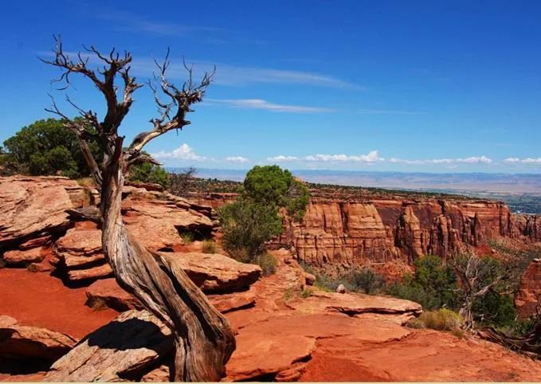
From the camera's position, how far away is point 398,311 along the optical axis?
14.2 m

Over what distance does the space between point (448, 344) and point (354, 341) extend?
290 cm

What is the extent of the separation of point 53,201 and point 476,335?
17.3m

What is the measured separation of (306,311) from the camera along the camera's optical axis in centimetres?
1359

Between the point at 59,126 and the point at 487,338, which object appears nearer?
the point at 487,338

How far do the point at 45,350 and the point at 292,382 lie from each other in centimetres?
608

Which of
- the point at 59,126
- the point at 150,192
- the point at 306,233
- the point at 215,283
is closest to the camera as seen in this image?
the point at 215,283

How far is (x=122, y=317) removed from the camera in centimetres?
987

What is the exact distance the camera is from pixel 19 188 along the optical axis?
1747 centimetres

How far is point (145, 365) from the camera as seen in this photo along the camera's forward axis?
8.39m

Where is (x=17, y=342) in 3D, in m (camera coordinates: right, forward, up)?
(-6.17, 10.11, -3.68)

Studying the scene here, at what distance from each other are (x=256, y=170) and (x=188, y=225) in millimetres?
17344

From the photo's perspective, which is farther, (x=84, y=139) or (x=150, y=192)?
(x=150, y=192)

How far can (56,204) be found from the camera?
17141 millimetres

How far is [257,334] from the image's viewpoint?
10.5 m

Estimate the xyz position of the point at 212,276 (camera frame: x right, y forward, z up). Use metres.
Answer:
(-1.89, 13.46, -2.73)

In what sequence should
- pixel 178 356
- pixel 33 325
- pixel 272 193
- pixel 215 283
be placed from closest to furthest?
pixel 178 356 < pixel 33 325 < pixel 215 283 < pixel 272 193

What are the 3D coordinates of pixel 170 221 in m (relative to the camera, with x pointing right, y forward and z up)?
(-4.41, 18.20, -1.28)

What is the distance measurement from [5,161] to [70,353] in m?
27.5

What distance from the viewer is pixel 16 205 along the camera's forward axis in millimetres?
16547

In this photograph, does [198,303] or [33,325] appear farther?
[33,325]

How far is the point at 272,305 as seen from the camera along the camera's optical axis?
1384cm

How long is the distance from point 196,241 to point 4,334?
9168 mm
